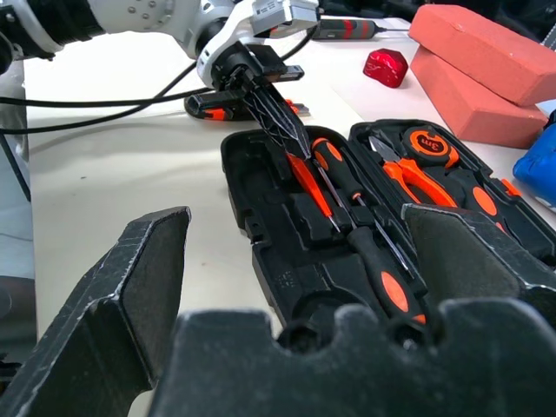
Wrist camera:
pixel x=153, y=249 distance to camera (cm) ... 7
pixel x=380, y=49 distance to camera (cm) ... 54
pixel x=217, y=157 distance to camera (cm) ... 35
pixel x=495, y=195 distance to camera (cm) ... 35
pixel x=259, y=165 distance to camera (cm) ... 34
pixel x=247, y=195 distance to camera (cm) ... 30
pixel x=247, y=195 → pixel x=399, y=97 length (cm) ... 34
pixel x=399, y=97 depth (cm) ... 52
